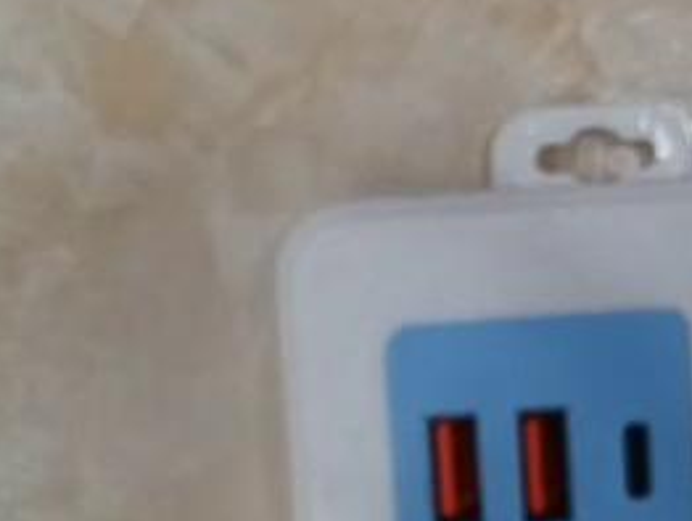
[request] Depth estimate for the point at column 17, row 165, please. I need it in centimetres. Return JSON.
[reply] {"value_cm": 18.0}
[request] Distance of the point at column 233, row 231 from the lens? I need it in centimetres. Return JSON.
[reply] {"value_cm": 17.8}
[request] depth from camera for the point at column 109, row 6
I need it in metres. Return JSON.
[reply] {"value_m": 0.179}
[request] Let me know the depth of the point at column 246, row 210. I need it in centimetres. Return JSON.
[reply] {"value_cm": 17.7}
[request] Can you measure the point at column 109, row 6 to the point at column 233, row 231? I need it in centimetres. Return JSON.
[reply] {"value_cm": 3.4}
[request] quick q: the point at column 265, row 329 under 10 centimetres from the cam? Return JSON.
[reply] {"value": false}
